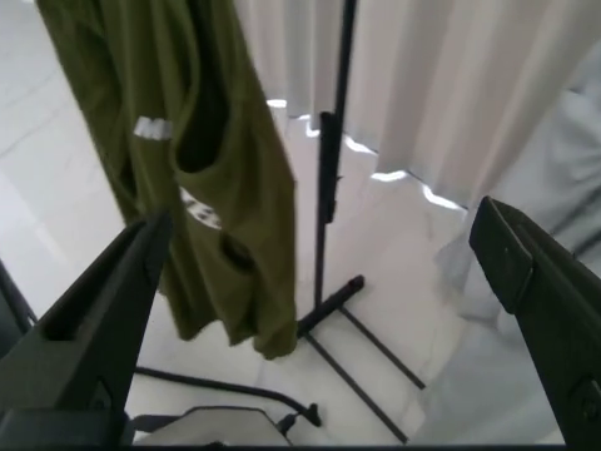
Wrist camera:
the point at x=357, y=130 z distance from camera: 172.4 cm
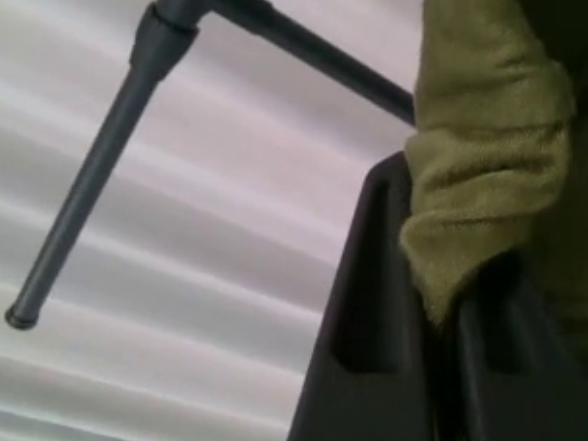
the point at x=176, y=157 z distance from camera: 118.2 cm
